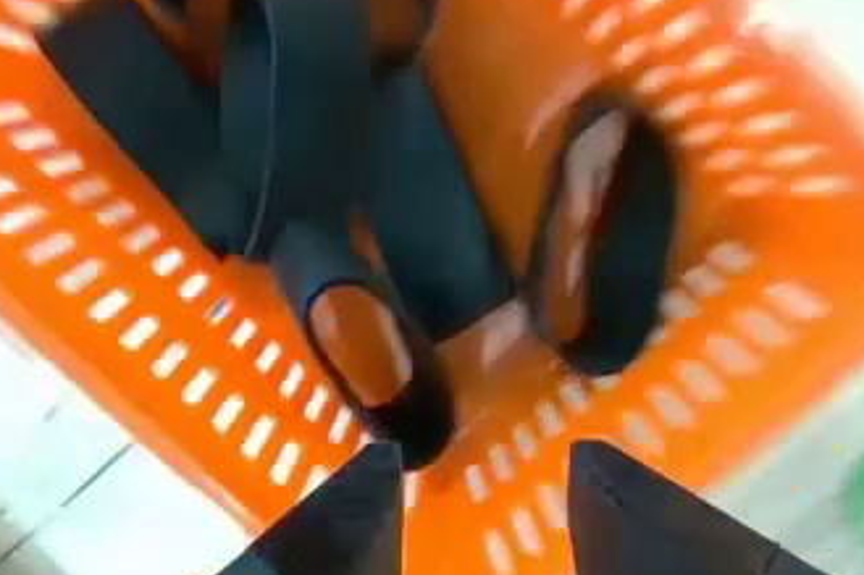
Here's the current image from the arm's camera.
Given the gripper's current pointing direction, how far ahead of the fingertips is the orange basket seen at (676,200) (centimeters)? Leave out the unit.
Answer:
6.5
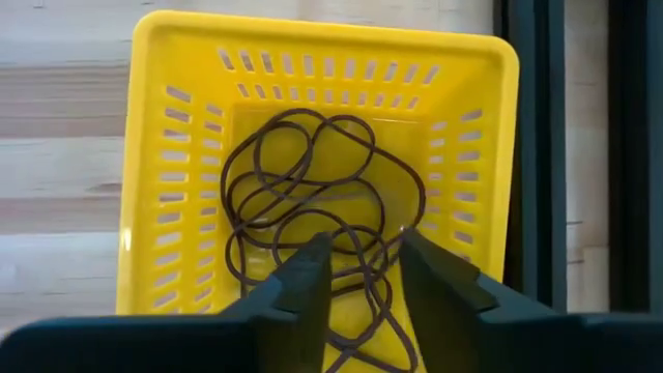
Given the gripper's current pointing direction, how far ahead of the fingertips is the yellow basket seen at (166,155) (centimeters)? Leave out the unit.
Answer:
1.5
